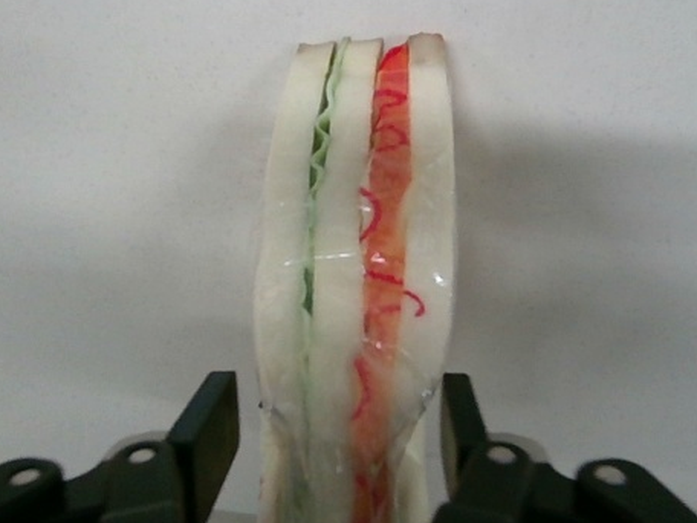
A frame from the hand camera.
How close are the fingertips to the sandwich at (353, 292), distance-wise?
43 mm.

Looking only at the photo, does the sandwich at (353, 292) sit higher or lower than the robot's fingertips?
Higher.

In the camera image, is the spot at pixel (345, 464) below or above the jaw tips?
Below.

